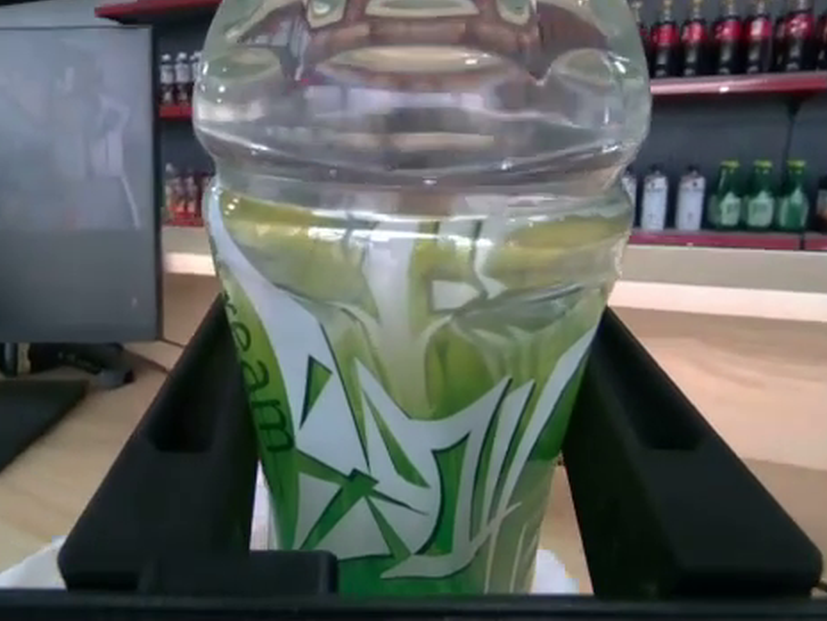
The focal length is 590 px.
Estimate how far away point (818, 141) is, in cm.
159.9
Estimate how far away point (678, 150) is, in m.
1.738
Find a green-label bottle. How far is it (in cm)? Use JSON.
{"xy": [795, 200], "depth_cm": 151.2}
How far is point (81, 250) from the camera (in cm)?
51.5
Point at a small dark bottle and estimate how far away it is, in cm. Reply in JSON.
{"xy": [695, 43], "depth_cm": 148.1}
